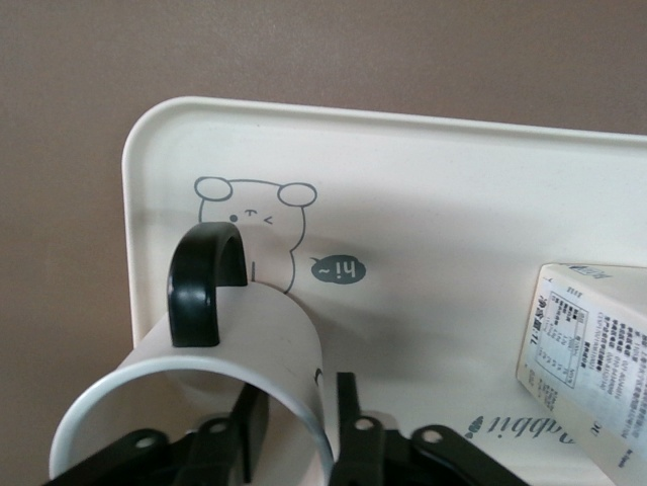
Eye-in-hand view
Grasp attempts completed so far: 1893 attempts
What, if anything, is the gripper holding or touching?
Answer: The gripper's black fingers are positioned on either side of the white mug's wall, although it is not clear whether they have closed on it.
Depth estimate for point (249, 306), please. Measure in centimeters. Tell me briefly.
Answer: The camera is separated from point (249, 306) by 17.1 centimetres.
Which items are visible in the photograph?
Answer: A white mug with a black handle, a cream tray with printed drawings, a small carton with printed text, and two black gripper fingers are visible.
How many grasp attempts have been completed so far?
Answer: A total of 1893 attempts have been completed so far.
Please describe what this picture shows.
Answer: The picture shows a black gripper at the rim of a white mug, which is on a pale decorated tray alongside a printed carton, against a brown surface.
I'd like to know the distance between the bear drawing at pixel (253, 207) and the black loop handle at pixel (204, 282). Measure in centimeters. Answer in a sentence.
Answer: From the bear drawing at pixel (253, 207) to the black loop handle at pixel (204, 282) it is 7.4 centimetres.
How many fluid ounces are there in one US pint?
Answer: 16 US fluid ounces
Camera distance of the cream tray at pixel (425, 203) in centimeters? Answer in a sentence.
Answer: The depth of the cream tray at pixel (425, 203) is 19.9 centimetres.
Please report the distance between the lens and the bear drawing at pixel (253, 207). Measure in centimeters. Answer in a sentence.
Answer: In camera coordinates, the bear drawing at pixel (253, 207) has a depth of 19.6 centimetres.
